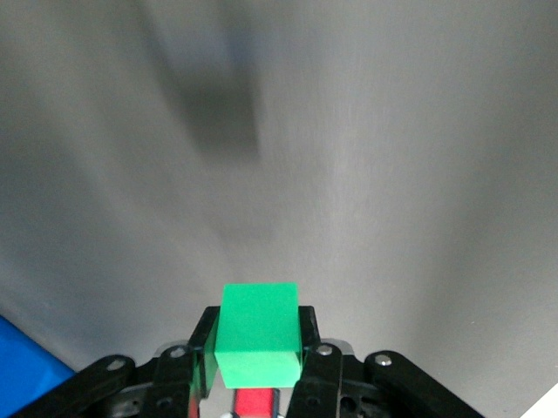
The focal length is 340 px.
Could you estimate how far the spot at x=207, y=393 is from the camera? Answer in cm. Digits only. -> 13.1
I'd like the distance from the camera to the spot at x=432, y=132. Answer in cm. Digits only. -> 20.2
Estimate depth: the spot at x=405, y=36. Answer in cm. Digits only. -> 16.9
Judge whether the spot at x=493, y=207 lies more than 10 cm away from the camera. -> Yep
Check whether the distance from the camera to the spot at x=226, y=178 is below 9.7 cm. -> Nope
